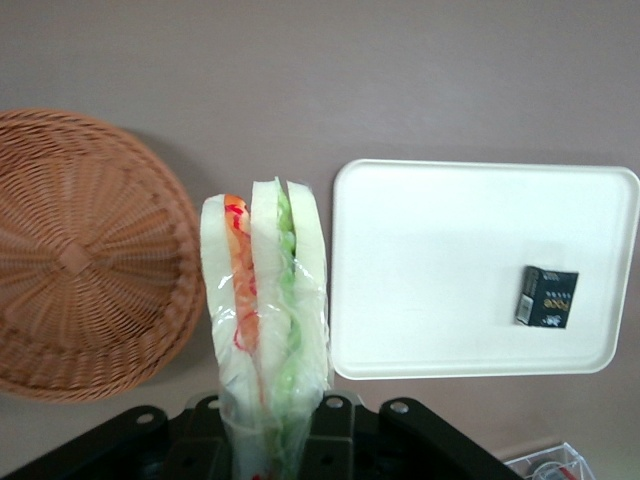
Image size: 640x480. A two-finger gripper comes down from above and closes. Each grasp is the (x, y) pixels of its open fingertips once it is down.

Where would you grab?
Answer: [[521, 326], [535, 259]]

